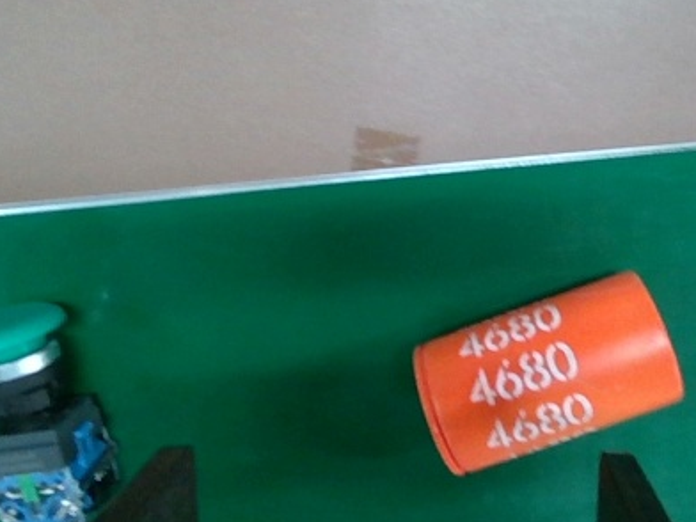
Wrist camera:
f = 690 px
which way should the orange cylinder at pixel 549,371 move sideways to be horizontally centered in the image? one word please. left
Is the orange cylinder at pixel 549,371 narrow enough to grasp if the fingers open to 100 mm? Reply YES or NO. YES
